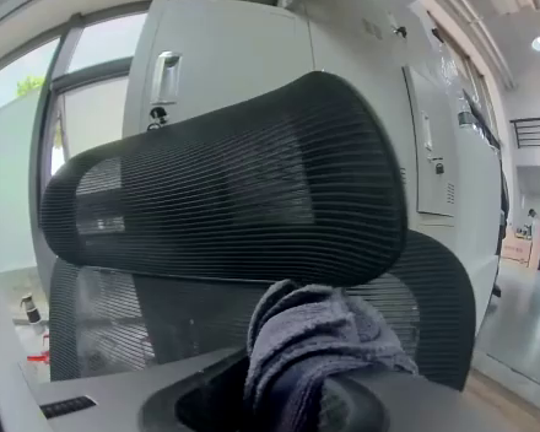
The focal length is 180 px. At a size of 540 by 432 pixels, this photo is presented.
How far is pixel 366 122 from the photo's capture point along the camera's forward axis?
0.090 m

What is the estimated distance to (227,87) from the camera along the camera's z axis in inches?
11.33

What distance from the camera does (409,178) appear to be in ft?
1.359

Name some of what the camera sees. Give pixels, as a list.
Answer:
- grey cloth (314, 344)

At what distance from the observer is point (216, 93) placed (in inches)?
11.13

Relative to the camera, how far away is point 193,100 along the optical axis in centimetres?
27.2

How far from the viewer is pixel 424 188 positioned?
43.0 cm

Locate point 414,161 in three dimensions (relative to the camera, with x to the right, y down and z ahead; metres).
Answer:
(0.369, -0.157, 0.421)

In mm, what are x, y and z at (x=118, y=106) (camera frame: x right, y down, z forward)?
(-245, -195, 249)

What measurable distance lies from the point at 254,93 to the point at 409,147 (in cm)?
39.3

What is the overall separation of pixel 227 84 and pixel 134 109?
0.152 meters

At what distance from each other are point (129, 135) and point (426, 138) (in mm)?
682

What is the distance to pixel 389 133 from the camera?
394 millimetres

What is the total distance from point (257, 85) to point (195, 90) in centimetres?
10.1

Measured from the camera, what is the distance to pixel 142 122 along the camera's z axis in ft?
0.820
